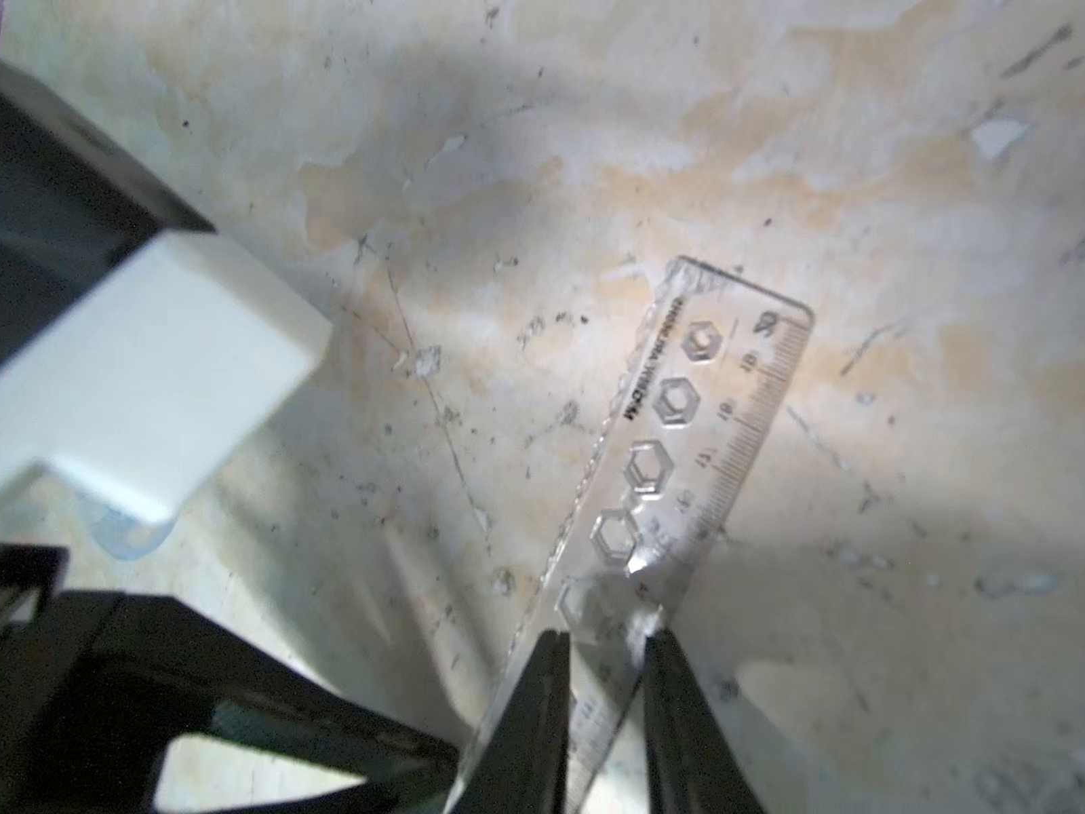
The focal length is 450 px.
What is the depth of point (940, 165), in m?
0.079
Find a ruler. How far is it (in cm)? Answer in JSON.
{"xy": [722, 334], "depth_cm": 9.3}
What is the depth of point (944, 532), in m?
0.078
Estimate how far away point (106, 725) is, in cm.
7.0
